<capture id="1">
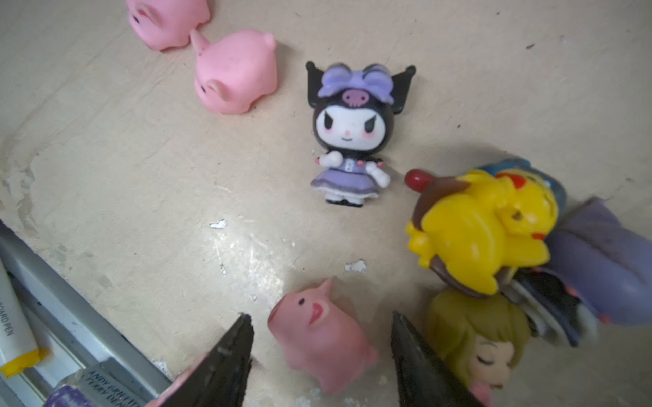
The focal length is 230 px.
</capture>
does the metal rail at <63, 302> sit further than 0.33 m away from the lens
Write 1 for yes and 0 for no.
0
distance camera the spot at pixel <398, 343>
The depth is 0.087 m.
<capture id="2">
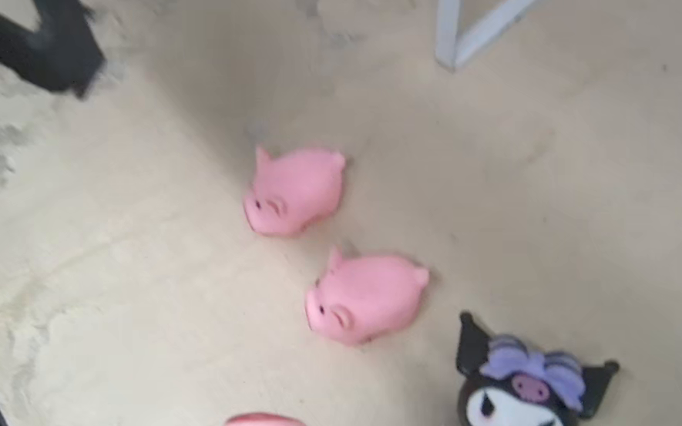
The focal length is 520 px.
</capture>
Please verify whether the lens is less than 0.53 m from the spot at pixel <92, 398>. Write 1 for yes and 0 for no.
1
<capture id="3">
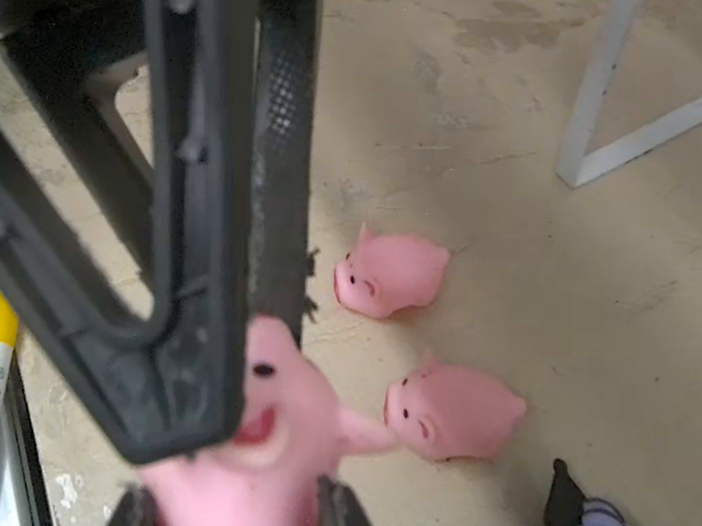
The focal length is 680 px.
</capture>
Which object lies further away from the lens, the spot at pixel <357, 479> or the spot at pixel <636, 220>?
The spot at pixel <636, 220> is more distant.
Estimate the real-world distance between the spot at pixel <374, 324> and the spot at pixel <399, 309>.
They're about 0.013 m apart.
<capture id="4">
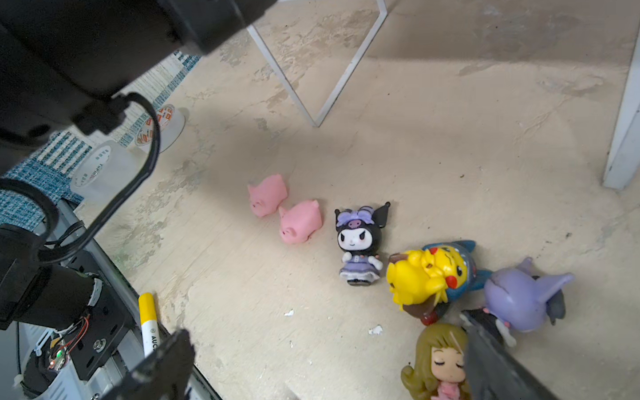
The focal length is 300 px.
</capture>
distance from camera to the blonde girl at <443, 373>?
Approximately 0.177 m.
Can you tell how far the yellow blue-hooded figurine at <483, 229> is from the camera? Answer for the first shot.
The yellow blue-hooded figurine at <483, 229> sits about 0.074 m away.
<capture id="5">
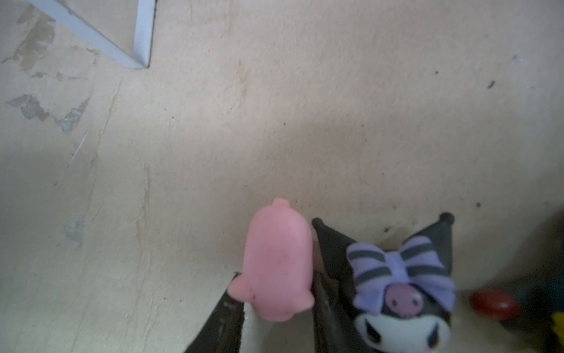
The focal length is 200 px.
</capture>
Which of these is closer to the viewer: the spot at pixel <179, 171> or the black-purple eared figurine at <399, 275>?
It's the black-purple eared figurine at <399, 275>.
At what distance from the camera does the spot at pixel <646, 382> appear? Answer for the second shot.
It's about 0.200 m away.
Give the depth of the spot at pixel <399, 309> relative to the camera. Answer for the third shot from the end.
It's roughly 0.317 m from the lens.
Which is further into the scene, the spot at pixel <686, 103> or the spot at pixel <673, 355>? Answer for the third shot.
The spot at pixel <686, 103>, by depth.
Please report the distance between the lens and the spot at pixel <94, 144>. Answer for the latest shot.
It's about 0.129 m away.
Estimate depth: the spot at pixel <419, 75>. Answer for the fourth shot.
Somewhere near 0.337 m.
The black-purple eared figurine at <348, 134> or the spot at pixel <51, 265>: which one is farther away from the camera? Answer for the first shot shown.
The spot at pixel <51, 265> is further.
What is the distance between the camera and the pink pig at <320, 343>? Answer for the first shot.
0.093 m from the camera.
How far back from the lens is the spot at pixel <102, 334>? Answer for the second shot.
Looks like 0.228 m.
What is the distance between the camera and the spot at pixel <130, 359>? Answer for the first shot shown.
I'd say 0.135 m.
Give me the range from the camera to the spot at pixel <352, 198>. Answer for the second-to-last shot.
About 0.301 m from the camera.
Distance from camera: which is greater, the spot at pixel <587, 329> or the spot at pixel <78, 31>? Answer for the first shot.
The spot at pixel <78, 31> lies farther out.
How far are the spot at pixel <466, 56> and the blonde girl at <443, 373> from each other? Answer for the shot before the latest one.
~0.295 m
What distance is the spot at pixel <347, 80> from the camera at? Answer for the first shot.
It's roughly 0.096 m from the lens.
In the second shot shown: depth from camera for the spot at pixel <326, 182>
Roughly 0.232 m.
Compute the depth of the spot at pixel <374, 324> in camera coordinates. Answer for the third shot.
0.314 m from the camera.
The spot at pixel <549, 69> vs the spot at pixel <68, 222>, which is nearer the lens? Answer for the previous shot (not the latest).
The spot at pixel <549, 69> is in front.
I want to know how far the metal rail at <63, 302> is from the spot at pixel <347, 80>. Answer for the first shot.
Best guess: 0.206 m.
